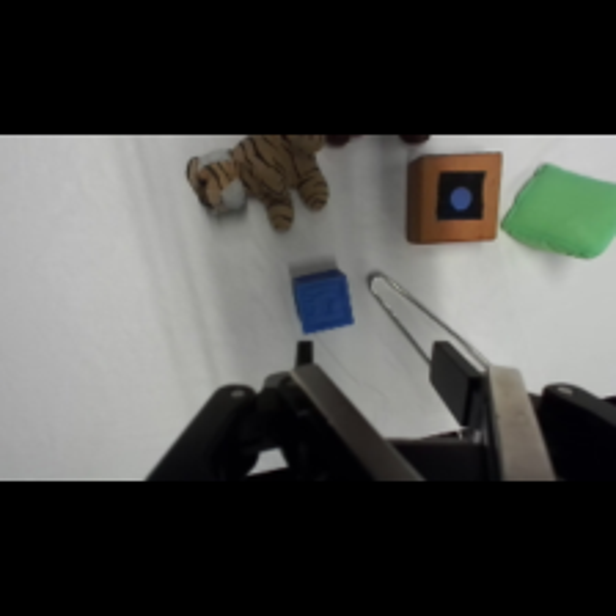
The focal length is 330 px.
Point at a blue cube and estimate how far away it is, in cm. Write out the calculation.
Pixel: (323, 301)
Edge pixels: (318, 276), (329, 327)
Apparent size = √((329 − 318)² + (327 − 276)²) = 52 px
Physical size ≈ 5.7 cm
Depth = focal length × physical size / apparent size = 330 × 5.7 / 52 = 36.2 cm
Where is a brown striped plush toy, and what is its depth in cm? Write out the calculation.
Pixel: (265, 169)
Edge pixels: (191, 182), (325, 182)
Apparent size = 325 − 191 = 134 px
Physical size ≈ 13.5 cm
Depth = focal length × physical size / apparent size = 330 × 13.5 / 134 = 33.2 cm
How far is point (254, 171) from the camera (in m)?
0.312
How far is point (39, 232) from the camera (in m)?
0.366
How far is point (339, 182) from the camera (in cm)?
37.5
